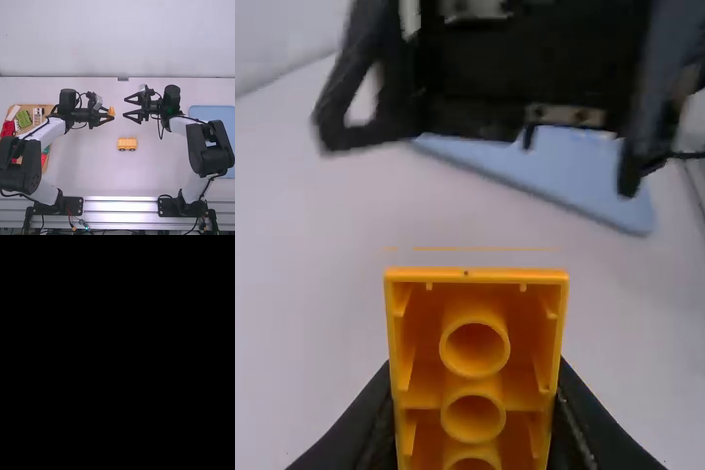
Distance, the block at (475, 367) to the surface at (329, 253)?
0.313 m
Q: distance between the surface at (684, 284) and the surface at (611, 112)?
0.384 m
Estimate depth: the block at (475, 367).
0.070 m
